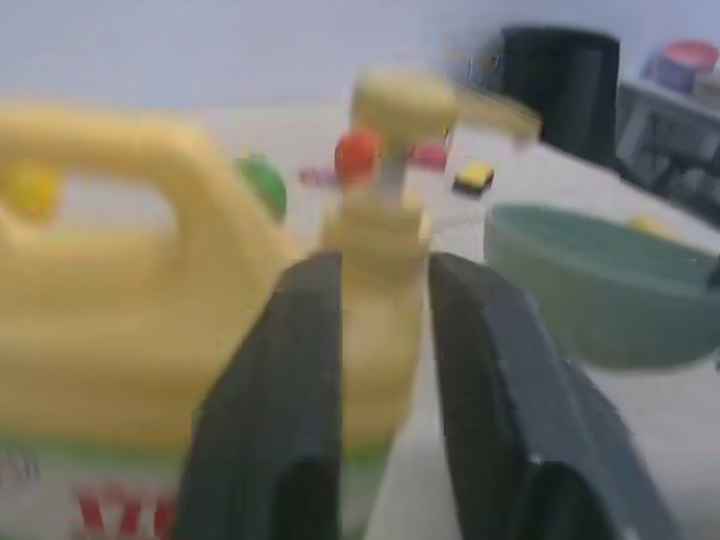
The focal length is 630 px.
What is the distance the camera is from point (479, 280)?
83 millimetres

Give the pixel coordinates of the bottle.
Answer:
(76, 330)

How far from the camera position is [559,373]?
67 mm

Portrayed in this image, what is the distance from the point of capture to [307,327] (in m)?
0.071

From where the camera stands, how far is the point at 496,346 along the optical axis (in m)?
0.069
